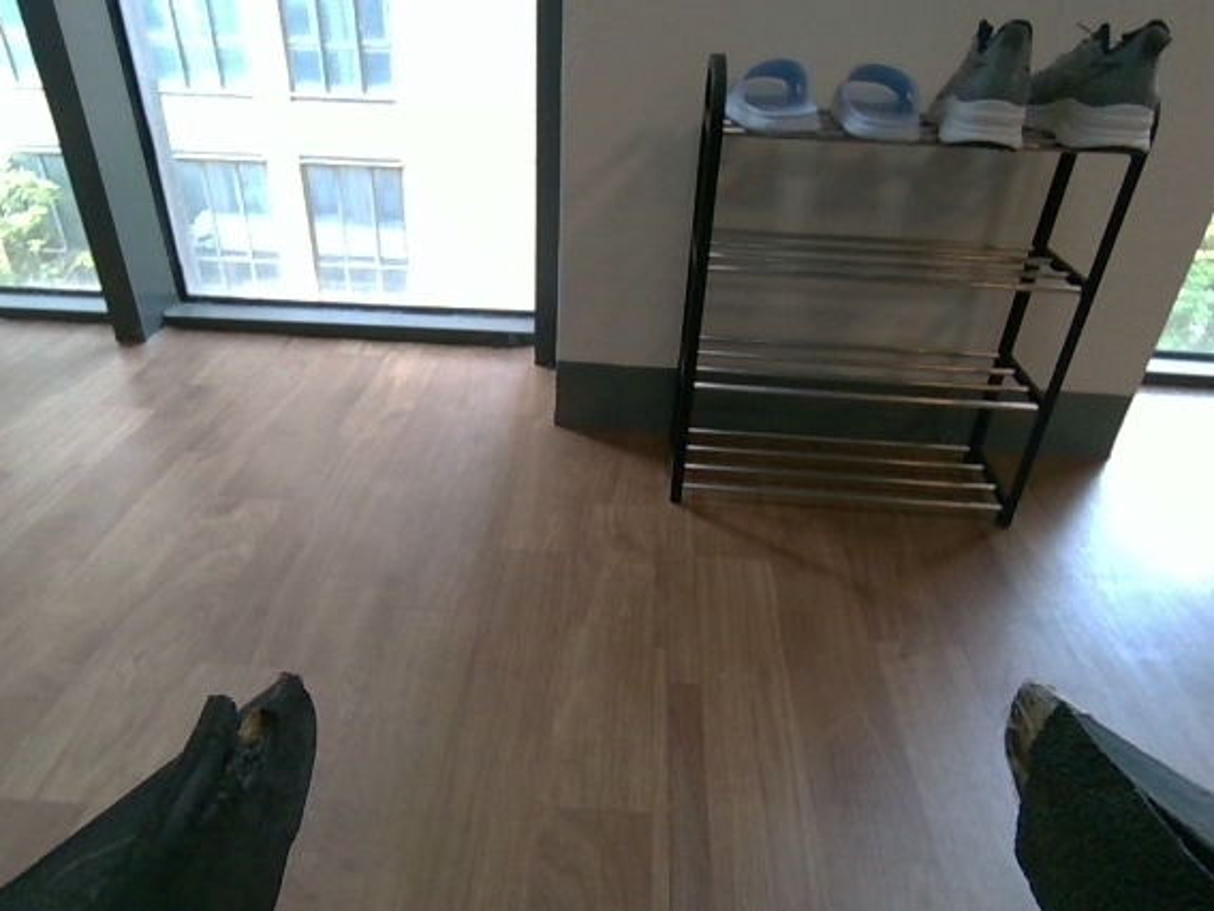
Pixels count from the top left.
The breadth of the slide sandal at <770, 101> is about 10.2 cm.
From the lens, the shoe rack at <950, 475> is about 120.5 cm away.
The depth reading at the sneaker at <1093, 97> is 89.2 cm.
